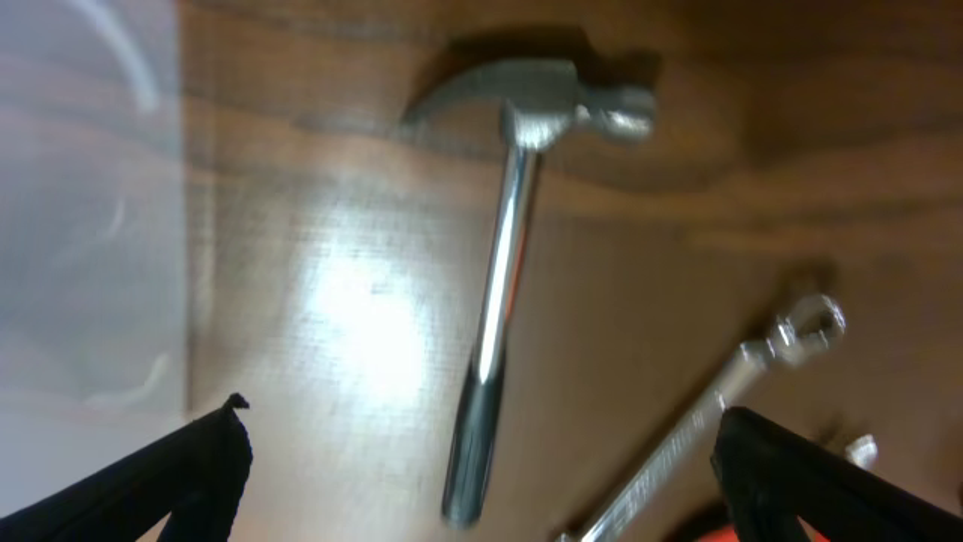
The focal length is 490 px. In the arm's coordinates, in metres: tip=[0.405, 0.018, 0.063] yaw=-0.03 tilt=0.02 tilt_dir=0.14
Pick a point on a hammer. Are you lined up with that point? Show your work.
Hammer: pixel (498, 288)
Where the gripper would land: (473, 280)
Offset right in the image ~ 0.008 m
Offset up in the image ~ -0.003 m
Image right, in the arm's axes = (cos(yaw), sin(yaw)) = (cos(-0.03), sin(-0.03)) = (1.000, -0.030)
Image up, in the arm's axes = (-sin(yaw), cos(yaw)) = (0.030, 1.000)
Move = offset right * image right + offset up * image up = 0.008 * (1.000, -0.030) + (-0.003) * (0.030, 1.000) = (0.008, -0.003) m
Goal = tip + move = (0.405, 0.018) + (0.008, -0.003) = (0.413, 0.015) m
Distance to move = sqrt(0.008**2 + (-0.003)**2) = 0.009 m
Lined up (within 0.02 m)? 0.009 < 0.02, so yes
